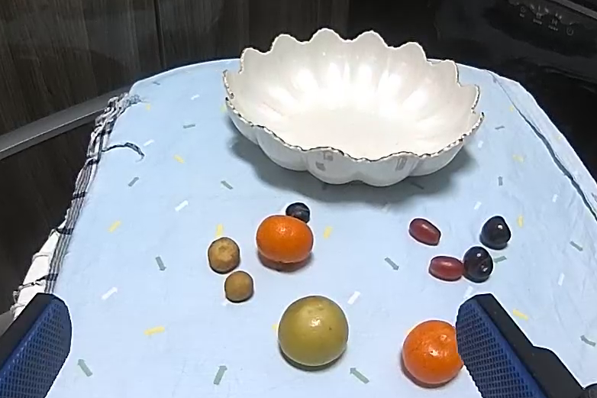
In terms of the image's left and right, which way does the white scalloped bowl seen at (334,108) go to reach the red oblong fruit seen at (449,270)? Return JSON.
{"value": "right"}
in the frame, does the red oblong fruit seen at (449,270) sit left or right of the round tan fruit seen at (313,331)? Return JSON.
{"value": "right"}
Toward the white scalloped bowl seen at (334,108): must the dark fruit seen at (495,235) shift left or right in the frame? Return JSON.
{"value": "left"}
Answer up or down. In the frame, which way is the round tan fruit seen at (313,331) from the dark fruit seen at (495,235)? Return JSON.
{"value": "down"}
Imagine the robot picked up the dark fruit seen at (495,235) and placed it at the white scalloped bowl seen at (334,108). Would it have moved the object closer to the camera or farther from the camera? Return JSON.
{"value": "farther"}
